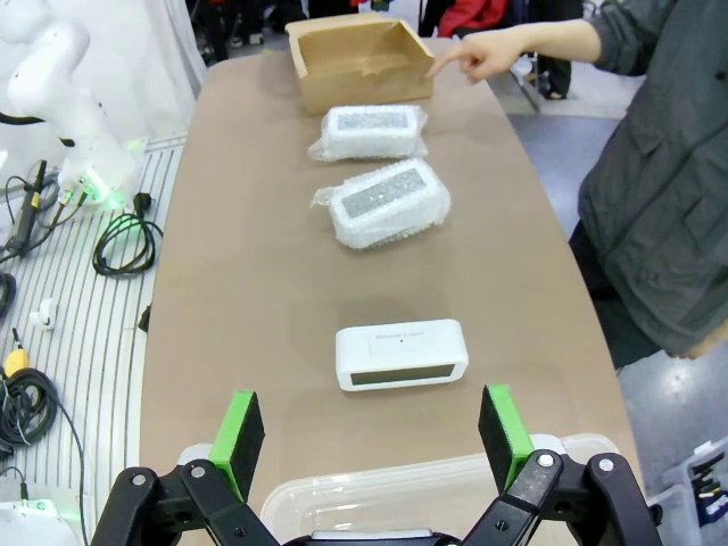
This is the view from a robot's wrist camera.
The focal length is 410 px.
depth to the point at x=371, y=510 - 15.4 in
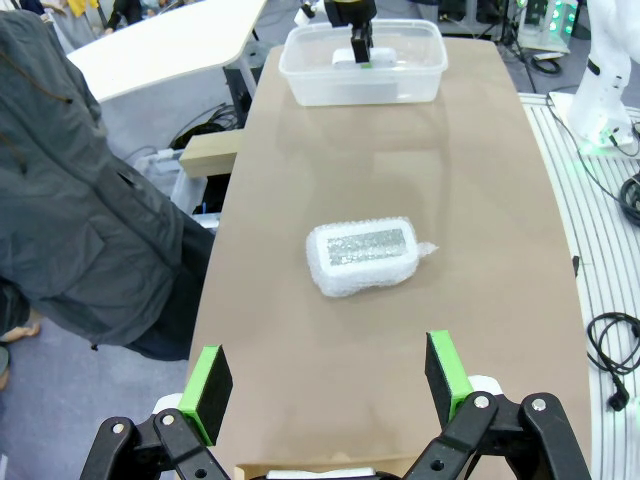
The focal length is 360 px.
depth to the point at x=422, y=416 - 16.9 in
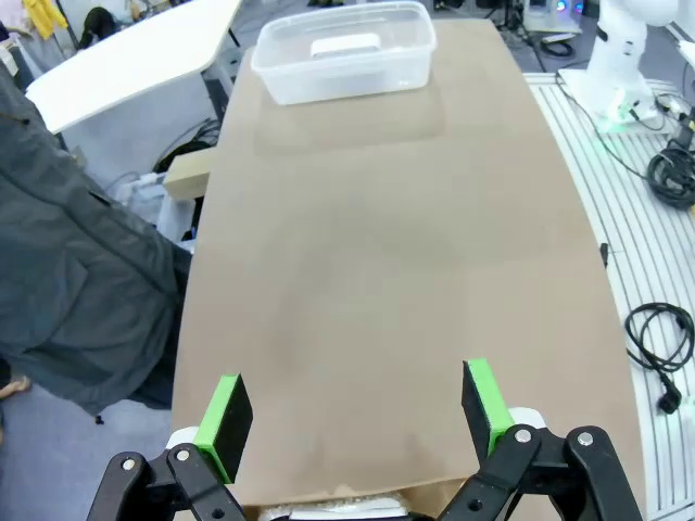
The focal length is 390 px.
depth to the point at x=290, y=427 - 17.4 in
